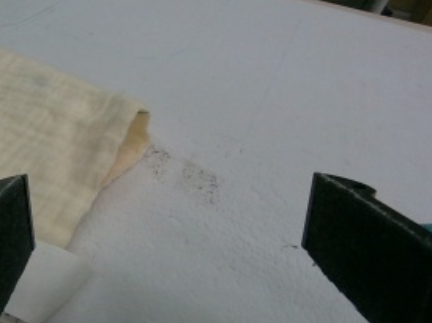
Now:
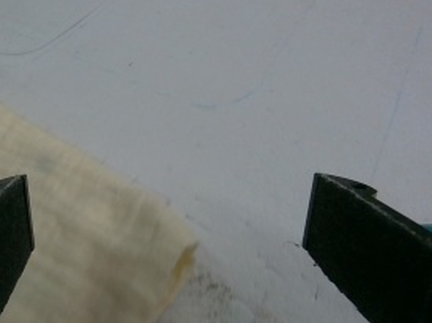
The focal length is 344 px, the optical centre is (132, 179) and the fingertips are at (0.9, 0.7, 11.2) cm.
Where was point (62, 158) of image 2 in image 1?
[52, 75]
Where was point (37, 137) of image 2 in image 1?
[33, 64]
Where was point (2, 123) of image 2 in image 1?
[6, 58]
